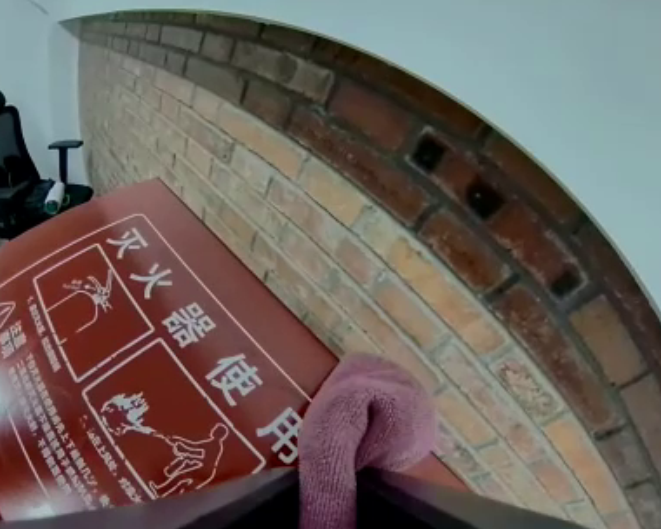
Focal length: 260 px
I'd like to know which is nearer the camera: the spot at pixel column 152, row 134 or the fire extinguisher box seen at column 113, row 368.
The fire extinguisher box seen at column 113, row 368
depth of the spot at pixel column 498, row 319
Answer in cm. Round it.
27cm
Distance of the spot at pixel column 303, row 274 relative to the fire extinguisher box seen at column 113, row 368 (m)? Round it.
0.37m
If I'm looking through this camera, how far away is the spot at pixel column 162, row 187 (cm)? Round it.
20cm
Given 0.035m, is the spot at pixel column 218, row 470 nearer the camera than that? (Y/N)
N
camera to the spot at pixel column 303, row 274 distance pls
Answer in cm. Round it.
46cm
